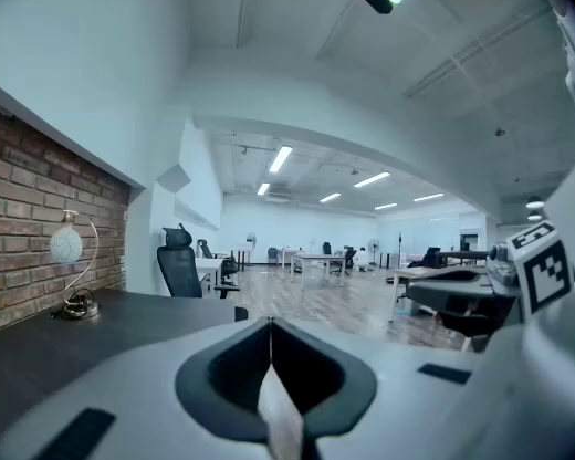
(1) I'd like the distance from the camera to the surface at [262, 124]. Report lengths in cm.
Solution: About 136.7 cm
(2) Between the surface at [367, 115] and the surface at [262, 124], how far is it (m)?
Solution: About 1.342 m
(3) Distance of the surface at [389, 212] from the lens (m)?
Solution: About 5.295 m
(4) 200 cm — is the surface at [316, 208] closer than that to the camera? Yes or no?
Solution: No
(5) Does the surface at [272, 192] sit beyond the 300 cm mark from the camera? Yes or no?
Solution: Yes
